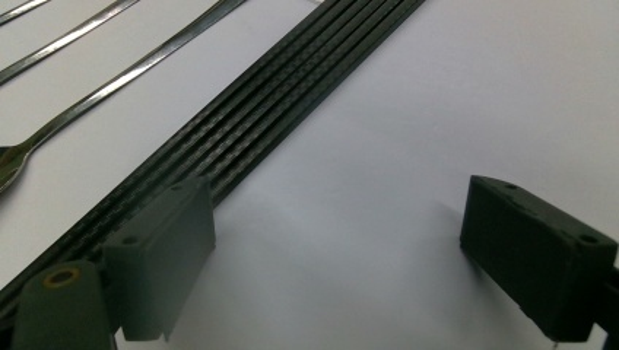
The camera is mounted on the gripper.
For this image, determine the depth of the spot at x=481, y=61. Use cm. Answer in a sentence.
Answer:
The z-distance from the camera to the spot at x=481, y=61 is 14.0 cm.
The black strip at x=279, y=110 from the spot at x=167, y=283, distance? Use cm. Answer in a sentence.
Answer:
Measured point to point, the black strip at x=279, y=110 and the spot at x=167, y=283 are 7.9 cm apart.
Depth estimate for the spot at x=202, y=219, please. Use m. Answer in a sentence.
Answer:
In this image, the depth of the spot at x=202, y=219 is roughly 0.081 m.
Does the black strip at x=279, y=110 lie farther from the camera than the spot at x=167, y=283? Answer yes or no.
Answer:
Yes.
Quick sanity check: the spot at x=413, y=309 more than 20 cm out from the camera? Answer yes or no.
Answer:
No.
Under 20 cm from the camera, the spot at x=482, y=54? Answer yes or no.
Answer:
Yes.
